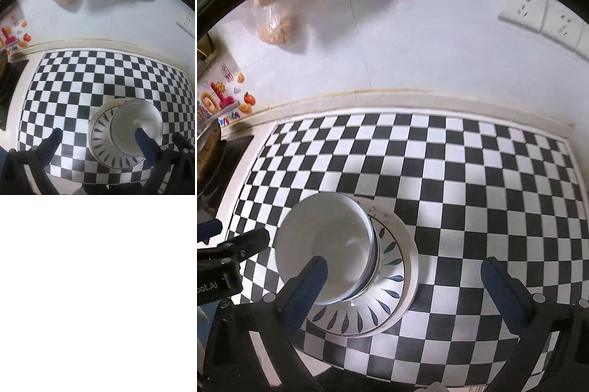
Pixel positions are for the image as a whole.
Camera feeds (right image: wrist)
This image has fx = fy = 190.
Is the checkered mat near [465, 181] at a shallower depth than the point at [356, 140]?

yes

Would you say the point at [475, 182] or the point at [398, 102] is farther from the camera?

the point at [398, 102]

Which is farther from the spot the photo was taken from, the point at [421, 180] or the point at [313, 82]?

the point at [313, 82]

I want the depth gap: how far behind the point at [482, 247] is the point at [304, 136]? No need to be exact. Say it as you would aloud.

seventeen centimetres

